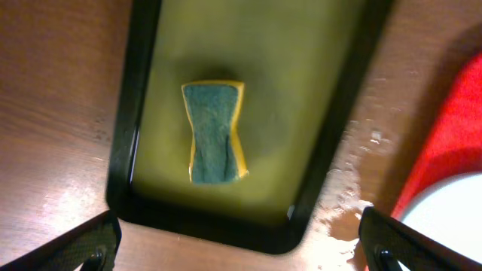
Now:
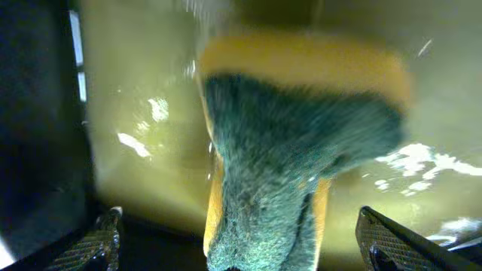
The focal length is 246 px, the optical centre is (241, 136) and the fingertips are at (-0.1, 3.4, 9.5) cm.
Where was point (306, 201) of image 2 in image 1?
[227, 137]
